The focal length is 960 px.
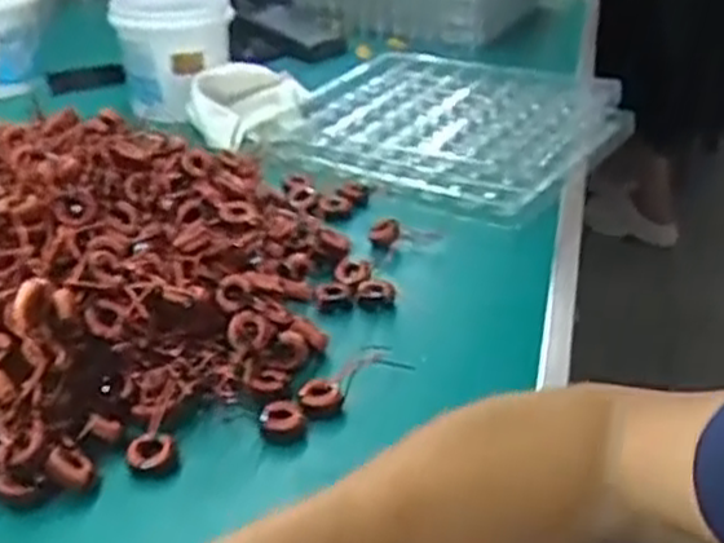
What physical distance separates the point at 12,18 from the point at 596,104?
636 millimetres

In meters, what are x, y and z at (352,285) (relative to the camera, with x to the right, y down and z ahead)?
(-0.007, 0.010, 0.694)

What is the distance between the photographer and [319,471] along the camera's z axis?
21.40 inches

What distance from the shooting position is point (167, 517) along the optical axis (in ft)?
1.68

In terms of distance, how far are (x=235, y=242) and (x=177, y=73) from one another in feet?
1.36

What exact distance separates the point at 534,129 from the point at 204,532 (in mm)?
596

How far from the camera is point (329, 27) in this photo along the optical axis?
1.27 metres

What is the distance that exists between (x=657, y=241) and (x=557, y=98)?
1561 millimetres

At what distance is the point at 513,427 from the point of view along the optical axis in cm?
39.3

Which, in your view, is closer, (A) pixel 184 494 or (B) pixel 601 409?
(B) pixel 601 409

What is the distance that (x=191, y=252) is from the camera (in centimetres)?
62.0

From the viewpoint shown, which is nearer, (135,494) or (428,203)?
(135,494)

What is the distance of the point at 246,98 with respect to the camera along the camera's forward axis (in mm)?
1048

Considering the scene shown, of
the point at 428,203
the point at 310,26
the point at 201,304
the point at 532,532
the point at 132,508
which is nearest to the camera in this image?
the point at 532,532

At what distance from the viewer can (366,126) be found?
3.198ft

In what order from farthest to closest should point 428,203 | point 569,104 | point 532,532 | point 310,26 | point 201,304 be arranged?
point 310,26 → point 569,104 → point 428,203 → point 201,304 → point 532,532

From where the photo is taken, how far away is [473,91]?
3.404 feet

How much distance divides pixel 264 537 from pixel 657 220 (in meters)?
2.27

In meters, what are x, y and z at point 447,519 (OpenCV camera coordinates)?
(0.033, 0.096, 0.369)

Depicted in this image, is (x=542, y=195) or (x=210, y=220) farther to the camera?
(x=542, y=195)

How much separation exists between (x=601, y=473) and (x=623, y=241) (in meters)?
2.05

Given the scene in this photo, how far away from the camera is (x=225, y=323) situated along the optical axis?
2.011ft

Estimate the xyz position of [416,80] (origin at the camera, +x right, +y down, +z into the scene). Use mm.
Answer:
(62, -214, 1072)
